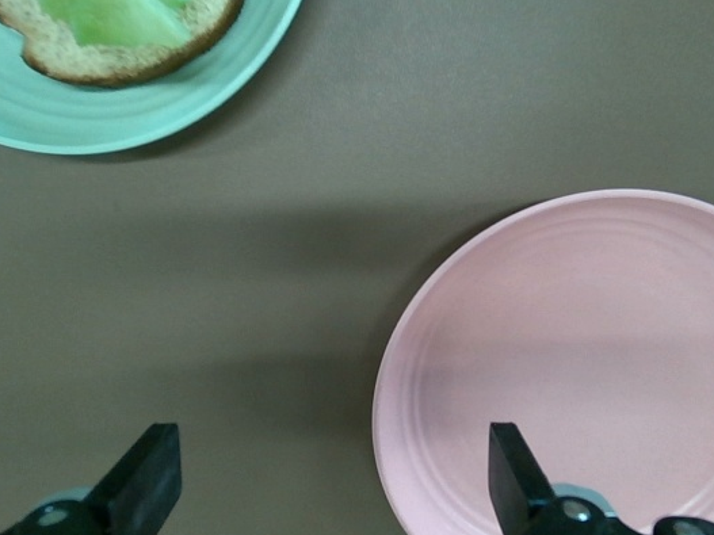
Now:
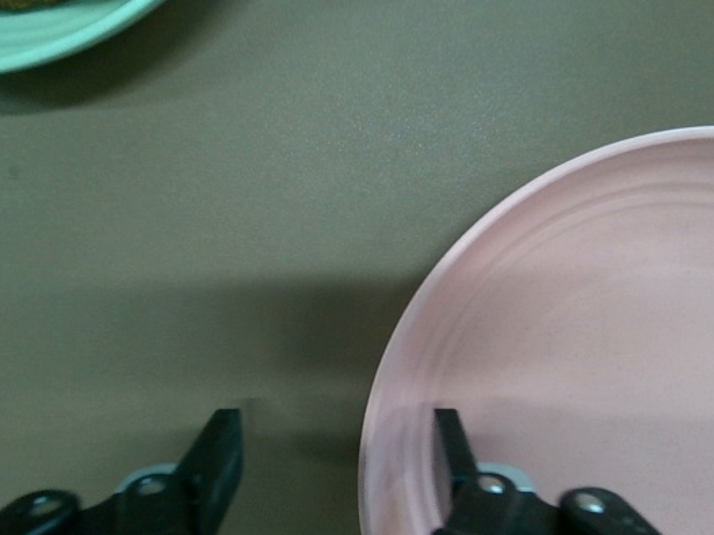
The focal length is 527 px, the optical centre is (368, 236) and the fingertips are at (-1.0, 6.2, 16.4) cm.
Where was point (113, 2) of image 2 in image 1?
[187, 83]
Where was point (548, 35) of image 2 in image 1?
[516, 102]
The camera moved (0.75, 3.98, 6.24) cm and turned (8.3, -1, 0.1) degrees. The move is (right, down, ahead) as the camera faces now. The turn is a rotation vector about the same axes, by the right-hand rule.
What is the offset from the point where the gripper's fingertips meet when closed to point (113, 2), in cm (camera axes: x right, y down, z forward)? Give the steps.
Same point in image 1: (187, 83)
Lens distortion: small
Corrected for the turn = (187, 83) rotated by (-8.3, 1, -0.1) degrees = (202, 164)
Shift in y = 164 - 2 = 162 px
Pixels from centre = 164 - 236 = -72 px
Depth = (focal length · move down - pixels from centre · move ahead) / shift = (527 · 3.98 - (-72) · 6.24) / 162 = (2097.46 - (-449.28)) / 162 = 2546.74 / 162 = 15.7 cm
Right of the camera ≈ -7.7 cm
Down from the camera ≈ -7.1 cm
Offset = (right, down, depth) - fingertips = (-7.7, -7.1, 15.7) - (-1.0, 6.2, 16.4) = (-6.7, -13.3, -0.7) cm
Between the fingers? no
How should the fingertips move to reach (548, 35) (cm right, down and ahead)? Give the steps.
Same point in image 1: (516, 102)
Lens distortion: small
Corrected for the turn = (516, 102) rotated by (-8.3, 1, -0.1) degrees = (522, 180)
Shift in y = 180 - 35 = 145 px
Pixels from centre = 180 - 236 = -56 px
Depth = (focal length · move down - pixels from centre · move ahead) / shift = (527 · 3.98 - (-56) · 6.24) / 145 = (2097.46 - (-349.44)) / 145 = 2446.9 / 145 = 16.9 cm
Right of the camera = (x - centre x) · depth / focal length = (548 - 368) · 16.9 / 527 = 5.8 cm
Down from the camera = (y - centre y) · depth / focal length = (35 - 236) · 16.9 / 527 = -6.4 cm
Offset = (right, down, depth) - fingertips = (5.8, -6.4, 16.9) - (-1.0, 6.2, 16.4) = (6.8, -12.6, 0.5) cm
Between the fingers? no
